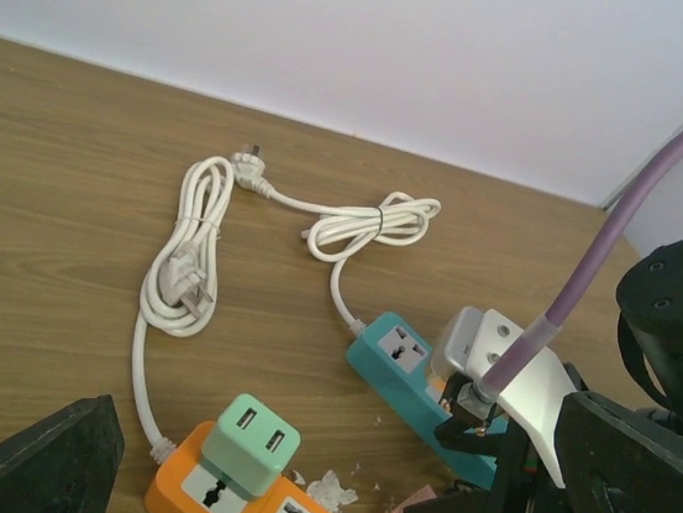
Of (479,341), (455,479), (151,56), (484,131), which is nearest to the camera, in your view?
(479,341)

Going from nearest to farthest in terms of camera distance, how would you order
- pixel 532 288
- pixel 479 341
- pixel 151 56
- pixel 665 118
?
1. pixel 479 341
2. pixel 151 56
3. pixel 532 288
4. pixel 665 118

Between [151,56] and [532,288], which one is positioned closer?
[151,56]

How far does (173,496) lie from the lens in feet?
0.799

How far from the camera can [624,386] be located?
0.529 meters

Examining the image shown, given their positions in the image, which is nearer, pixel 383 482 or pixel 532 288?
pixel 383 482

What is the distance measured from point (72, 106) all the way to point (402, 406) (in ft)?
1.336

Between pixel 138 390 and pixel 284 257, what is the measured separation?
0.181 m

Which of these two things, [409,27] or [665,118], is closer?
[409,27]

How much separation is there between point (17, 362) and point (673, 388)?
0.331 metres

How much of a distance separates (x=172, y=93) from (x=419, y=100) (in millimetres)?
320

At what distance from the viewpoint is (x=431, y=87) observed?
644mm

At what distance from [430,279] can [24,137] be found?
1.308 feet

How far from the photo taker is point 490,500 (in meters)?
0.223

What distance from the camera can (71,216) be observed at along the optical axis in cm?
37.0

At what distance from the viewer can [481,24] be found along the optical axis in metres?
0.589

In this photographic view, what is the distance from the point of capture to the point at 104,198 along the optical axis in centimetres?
39.6

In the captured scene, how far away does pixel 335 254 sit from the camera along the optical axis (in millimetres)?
447

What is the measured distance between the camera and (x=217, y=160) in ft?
1.410

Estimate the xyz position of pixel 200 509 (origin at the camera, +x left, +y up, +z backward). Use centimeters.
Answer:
(7.2, -12.9, -24.5)

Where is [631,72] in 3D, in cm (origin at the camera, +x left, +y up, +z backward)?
(-41.4, 26.2, -68.7)

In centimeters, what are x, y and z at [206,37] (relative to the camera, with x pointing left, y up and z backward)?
(15.2, 24.6, -53.9)
